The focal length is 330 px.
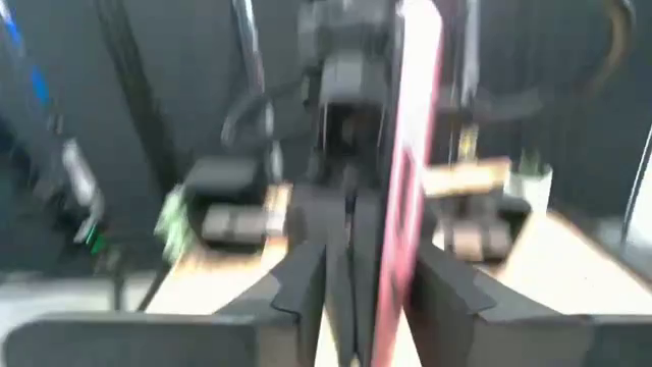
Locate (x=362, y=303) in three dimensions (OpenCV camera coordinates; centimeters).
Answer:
(1.3, 4.5, 12.7)

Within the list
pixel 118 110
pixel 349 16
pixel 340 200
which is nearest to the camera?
pixel 340 200

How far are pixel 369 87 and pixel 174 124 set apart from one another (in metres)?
0.569

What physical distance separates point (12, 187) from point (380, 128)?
2.669 ft

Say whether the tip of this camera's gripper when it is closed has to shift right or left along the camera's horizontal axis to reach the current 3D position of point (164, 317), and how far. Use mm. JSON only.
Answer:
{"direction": "left", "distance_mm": 28}

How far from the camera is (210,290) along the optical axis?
54.2 cm

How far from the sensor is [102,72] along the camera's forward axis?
59.1 centimetres

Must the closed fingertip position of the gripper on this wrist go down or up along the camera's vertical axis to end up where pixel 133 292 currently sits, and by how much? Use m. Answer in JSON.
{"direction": "down", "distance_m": 0.166}

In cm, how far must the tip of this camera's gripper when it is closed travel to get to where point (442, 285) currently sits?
4.1

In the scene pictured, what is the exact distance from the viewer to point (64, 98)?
0.607 m

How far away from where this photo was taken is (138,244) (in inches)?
27.86

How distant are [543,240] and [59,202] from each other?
0.935 meters

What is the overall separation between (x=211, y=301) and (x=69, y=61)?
493mm

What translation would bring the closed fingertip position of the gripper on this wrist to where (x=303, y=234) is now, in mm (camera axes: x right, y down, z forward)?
(-22, 5, 50)

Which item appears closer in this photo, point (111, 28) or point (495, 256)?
point (495, 256)

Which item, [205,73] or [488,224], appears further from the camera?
[205,73]

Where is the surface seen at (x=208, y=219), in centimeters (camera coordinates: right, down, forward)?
(-6.8, 1.9, 18.8)

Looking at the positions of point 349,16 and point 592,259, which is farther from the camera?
point 592,259

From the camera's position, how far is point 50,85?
596 mm

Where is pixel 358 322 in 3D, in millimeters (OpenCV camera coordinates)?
(11, 50, 120)

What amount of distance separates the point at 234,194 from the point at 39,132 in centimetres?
68.2

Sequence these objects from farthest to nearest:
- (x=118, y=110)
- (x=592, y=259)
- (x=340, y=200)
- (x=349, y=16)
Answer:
1. (x=118, y=110)
2. (x=592, y=259)
3. (x=349, y=16)
4. (x=340, y=200)

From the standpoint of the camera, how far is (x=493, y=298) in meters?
0.062

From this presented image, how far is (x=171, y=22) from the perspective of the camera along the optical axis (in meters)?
0.561

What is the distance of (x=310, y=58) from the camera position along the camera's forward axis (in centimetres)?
21.6

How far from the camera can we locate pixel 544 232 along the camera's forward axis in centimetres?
57.0

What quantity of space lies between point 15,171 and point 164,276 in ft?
1.245
